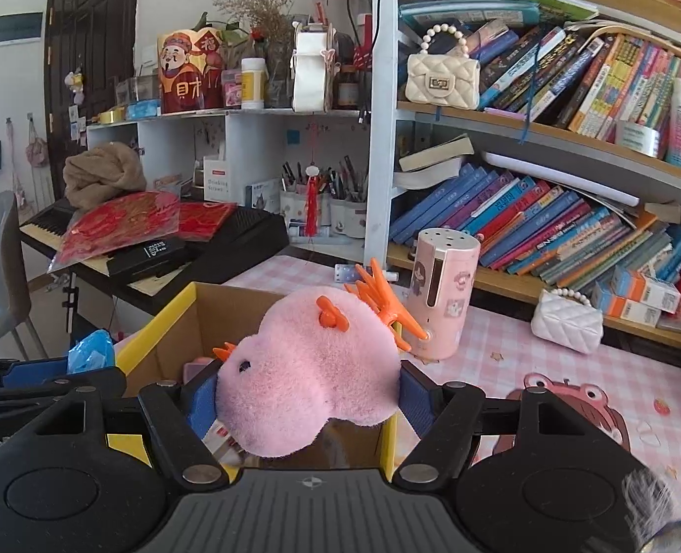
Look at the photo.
Prompt: The spot at pixel 16,277 vs the spot at pixel 295,2, which is nearer the lens? Answer in JSON.
Response: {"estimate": "spot at pixel 295,2"}

Prompt: Length of the straight line joining the spot at pixel 389,7 and the spot at pixel 295,2, in cm? Answer in JSON.
Response: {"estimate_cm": 37.6}

Prompt: How far from the camera would you say the spot at pixel 389,7 is, in cm? Answer in JSON.
Response: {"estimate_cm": 49.4}

